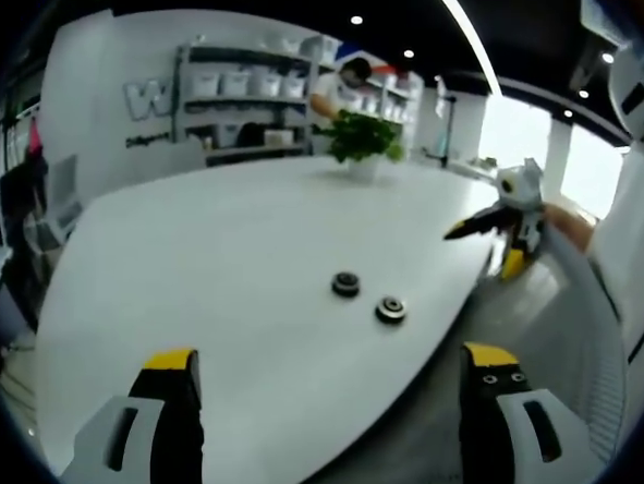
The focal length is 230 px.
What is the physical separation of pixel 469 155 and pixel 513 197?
5.164 meters

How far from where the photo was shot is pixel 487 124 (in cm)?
355.0

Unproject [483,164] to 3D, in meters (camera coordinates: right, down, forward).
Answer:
(2.790, -1.354, 3.149)

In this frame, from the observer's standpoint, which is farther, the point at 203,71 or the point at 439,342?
the point at 203,71

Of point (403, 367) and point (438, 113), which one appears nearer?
point (403, 367)

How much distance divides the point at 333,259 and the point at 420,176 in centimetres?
113.6

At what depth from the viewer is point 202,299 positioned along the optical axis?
292 mm

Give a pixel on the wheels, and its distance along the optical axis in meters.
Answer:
(345, 285), 0.324 meters

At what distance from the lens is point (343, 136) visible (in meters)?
0.870

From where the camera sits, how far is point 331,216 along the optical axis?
58.9 centimetres

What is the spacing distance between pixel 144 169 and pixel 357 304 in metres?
1.292

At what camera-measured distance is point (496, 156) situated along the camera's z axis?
362.1cm

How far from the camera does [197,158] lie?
1.128m

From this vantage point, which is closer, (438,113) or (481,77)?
(438,113)

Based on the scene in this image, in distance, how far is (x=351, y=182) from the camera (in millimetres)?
914

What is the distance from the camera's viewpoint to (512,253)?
22.9 centimetres

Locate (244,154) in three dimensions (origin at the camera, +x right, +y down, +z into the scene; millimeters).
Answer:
(-929, -1051, 2536)

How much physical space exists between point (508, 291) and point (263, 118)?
301.2 centimetres
